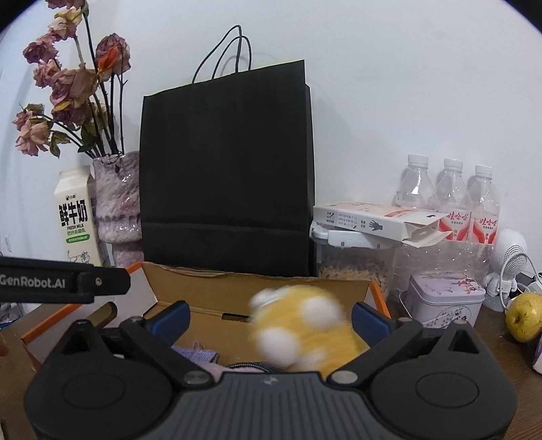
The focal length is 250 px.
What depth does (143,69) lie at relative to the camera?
15.11 inches

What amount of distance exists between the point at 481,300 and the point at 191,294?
15.68 inches

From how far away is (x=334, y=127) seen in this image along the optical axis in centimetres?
35.0

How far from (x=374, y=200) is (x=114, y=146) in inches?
16.56

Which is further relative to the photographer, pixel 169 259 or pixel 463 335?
pixel 169 259

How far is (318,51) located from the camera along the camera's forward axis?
1.027ft

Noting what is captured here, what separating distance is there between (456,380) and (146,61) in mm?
620

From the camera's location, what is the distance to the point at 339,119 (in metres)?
0.344

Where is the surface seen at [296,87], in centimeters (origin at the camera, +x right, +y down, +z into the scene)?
(2.7, -17.0, 23.3)

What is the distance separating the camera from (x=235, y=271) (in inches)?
12.85

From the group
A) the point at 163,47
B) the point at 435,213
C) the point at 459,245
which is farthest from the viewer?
the point at 163,47

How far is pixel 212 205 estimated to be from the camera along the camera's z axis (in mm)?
313

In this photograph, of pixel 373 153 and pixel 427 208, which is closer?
pixel 427 208

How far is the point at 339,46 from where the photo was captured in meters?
0.301

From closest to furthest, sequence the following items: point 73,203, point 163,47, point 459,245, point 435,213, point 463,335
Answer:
1. point 463,335
2. point 435,213
3. point 459,245
4. point 73,203
5. point 163,47

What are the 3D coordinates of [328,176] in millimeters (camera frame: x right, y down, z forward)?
(89, -106, 375)

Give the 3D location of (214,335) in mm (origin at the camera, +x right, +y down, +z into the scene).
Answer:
(-71, 114, 295)

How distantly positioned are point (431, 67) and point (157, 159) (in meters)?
0.457

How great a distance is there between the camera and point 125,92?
0.407 m

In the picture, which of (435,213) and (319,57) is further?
(319,57)

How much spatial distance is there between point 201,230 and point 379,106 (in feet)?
1.062

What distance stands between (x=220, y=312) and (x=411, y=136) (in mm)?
389

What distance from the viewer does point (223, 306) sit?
33.2cm
